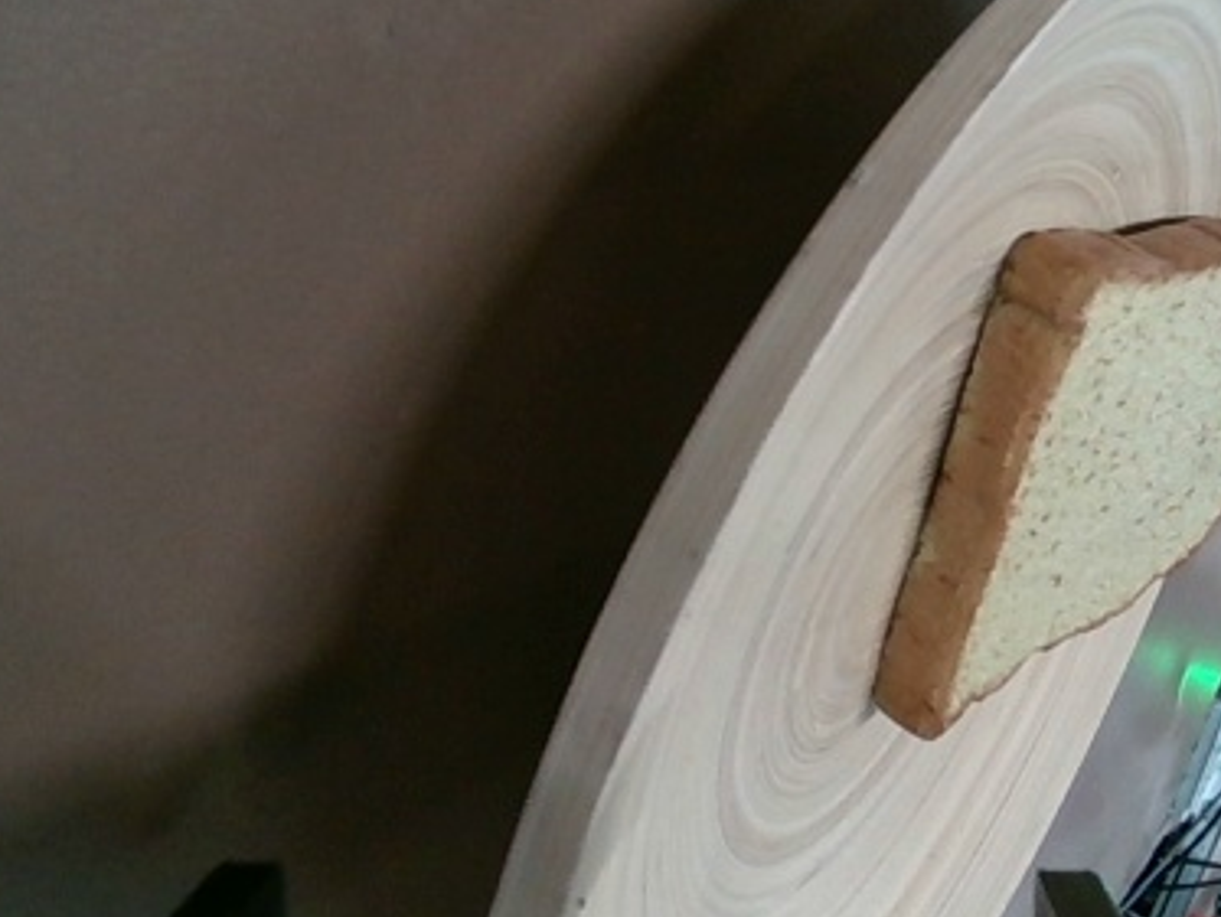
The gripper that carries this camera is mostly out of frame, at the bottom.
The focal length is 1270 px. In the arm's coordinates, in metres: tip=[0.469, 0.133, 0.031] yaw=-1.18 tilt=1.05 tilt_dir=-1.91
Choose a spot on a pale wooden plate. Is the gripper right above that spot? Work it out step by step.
Pale wooden plate: at (759, 882)
Spot straight below the gripper: (460, 747)
Gap right in the picture: about 0.049 m
Gap up in the picture: about -0.091 m
Picture right, in the arm's axes = (cos(yaw), sin(yaw)) = (cos(-1.18), sin(-1.18)) = (0.381, -0.925)
Picture up, in the arm's axes = (-sin(yaw), cos(yaw)) = (0.925, 0.381)
Move = gap right * picture right + gap up * picture up = 0.049 * (0.381, -0.925) + (-0.091) * (0.925, 0.381) = (-0.066, -0.080) m
New position = tip + move = (0.469, 0.133) + (-0.066, -0.080) = (0.403, 0.053) m
Length of the move = sqrt((-0.066)^2 + (-0.080)^2) = 0.104 m
Lined up (within 0.02 m)? 0.104 >= 0.02, so no
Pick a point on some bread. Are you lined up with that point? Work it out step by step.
Bread: at (1144, 354)
Spot straight below the gripper: (460, 747)
Gap right in the picture: about 0.159 m
Gap up in the picture: about -0.011 m, ignoring height (the point only appears above the landing spot because of the viewpoint)
Picture right, in the arm's axes = (cos(yaw), sin(yaw)) = (cos(-1.18), sin(-1.18)) = (0.381, -0.925)
Picture up, in the arm's axes = (-sin(yaw), cos(yaw)) = (0.925, 0.381)
Move = gap right * picture right + gap up * picture up = 0.159 * (0.381, -0.925) + (-0.011) * (0.925, 0.381) = (0.050, -0.151) m
New position = tip + move = (0.469, 0.133) + (0.050, -0.151) = (0.519, -0.018) m
Length of the move = sqrt(0.050^2 + (-0.151)^2) = 0.159 m
Lined up (within 0.02 m)? 0.159 >= 0.02, so no
